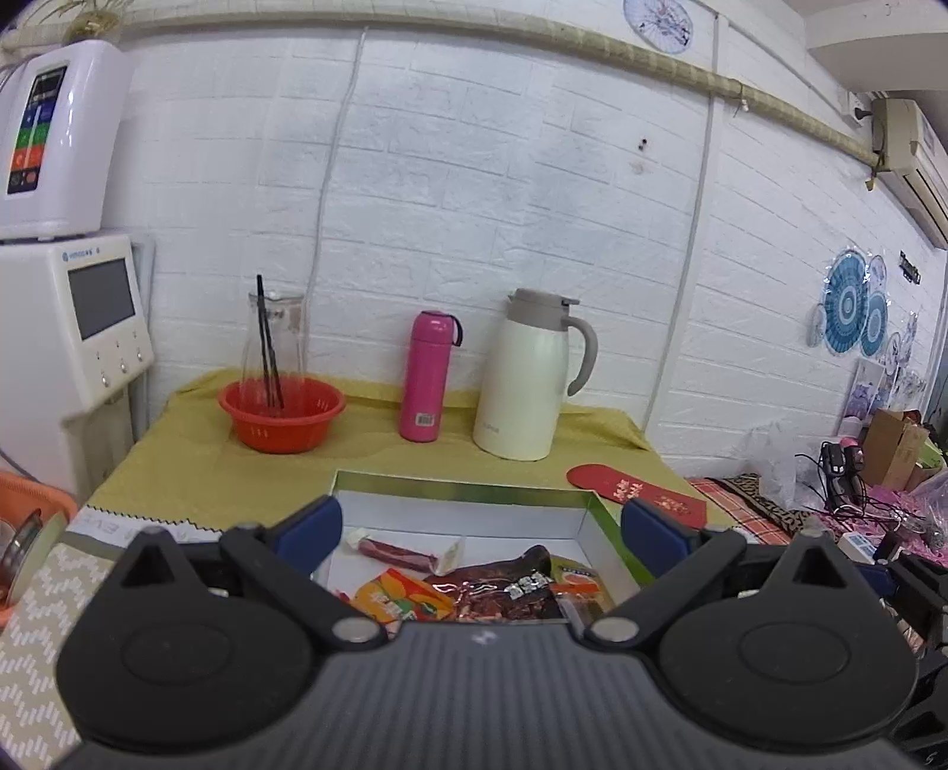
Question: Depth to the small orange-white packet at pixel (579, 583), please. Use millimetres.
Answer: About 399 millimetres.

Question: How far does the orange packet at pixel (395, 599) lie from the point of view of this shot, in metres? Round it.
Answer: About 0.33 metres.

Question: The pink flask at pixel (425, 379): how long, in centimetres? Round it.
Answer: About 20 centimetres.

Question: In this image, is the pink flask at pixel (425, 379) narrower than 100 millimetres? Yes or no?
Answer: Yes.

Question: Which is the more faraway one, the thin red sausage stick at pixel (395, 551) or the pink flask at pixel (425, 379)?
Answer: The pink flask.

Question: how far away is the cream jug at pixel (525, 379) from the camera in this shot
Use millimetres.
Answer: About 656 millimetres.

